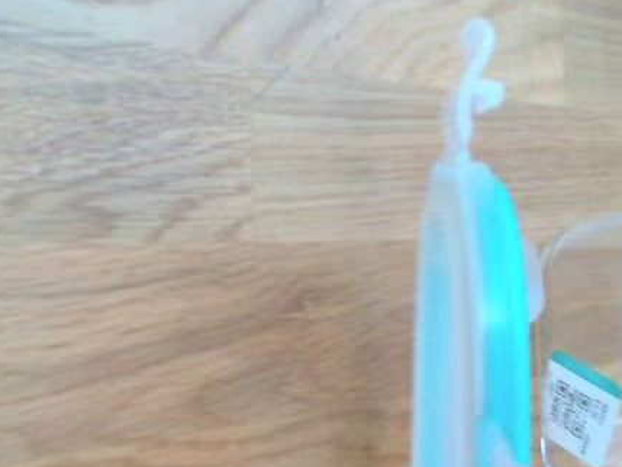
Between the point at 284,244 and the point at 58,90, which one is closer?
the point at 58,90

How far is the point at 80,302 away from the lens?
0.21 metres

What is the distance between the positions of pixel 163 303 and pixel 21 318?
0.04m

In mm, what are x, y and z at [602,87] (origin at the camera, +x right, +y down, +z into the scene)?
(118, -59, 356)

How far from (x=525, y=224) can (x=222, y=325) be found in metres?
0.14

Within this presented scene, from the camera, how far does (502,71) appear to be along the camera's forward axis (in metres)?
0.31

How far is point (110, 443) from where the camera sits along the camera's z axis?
214 mm

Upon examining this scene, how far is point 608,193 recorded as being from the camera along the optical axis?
35.6 cm

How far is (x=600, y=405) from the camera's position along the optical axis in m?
0.29

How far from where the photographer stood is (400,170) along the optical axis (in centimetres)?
28.0

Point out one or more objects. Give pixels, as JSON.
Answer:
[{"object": "lid", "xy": [464, 385]}]

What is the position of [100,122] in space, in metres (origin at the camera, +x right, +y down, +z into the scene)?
(-0.051, -0.027, 0.213)

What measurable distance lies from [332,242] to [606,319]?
14.7 cm

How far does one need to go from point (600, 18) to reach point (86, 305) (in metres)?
0.25

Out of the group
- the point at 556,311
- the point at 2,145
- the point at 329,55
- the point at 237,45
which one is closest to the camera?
the point at 2,145

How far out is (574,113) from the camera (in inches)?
13.50

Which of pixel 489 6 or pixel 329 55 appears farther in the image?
pixel 489 6

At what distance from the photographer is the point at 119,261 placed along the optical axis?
216 millimetres
